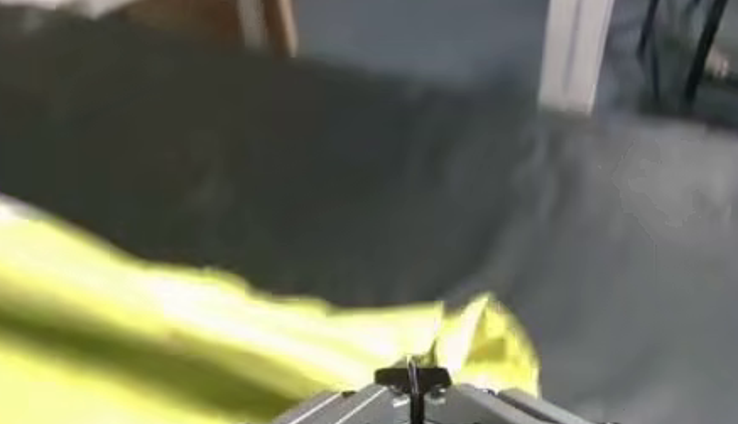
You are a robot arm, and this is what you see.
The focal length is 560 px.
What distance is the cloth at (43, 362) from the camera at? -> 30.6 cm.
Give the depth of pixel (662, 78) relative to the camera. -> 209.5 cm.
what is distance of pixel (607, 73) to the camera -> 215.2 cm.
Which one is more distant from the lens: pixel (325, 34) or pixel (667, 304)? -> Pixel (325, 34).
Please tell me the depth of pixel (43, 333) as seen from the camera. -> 31.6 cm.
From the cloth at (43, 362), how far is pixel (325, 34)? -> 258.8 cm.
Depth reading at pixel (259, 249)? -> 38.6 cm.
